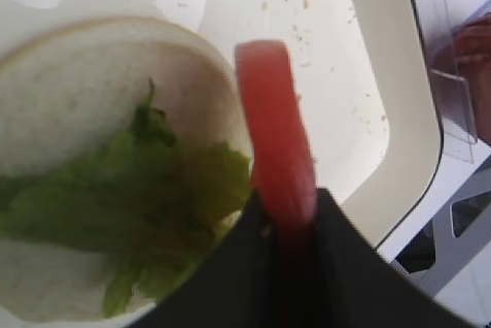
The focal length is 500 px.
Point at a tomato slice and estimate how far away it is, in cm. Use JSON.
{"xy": [284, 176], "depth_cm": 10.3}
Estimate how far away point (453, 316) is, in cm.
6.7
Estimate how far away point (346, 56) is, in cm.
21.4
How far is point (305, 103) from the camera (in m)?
0.207
